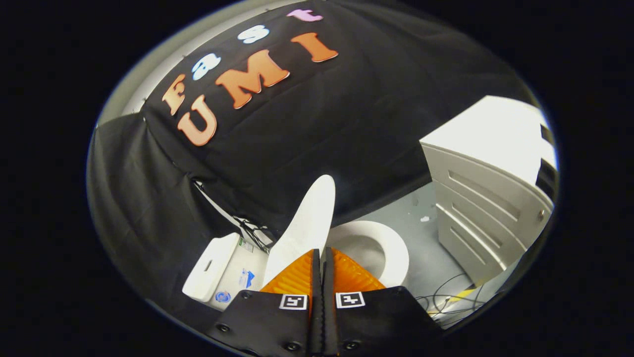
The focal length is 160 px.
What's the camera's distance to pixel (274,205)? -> About 121.8 centimetres
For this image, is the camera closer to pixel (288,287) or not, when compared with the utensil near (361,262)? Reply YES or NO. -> Not in frame
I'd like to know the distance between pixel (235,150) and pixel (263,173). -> About 26.5 centimetres
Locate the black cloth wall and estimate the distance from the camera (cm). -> (346,119), 86.3 centimetres
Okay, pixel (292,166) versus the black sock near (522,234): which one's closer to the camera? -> Not in frame
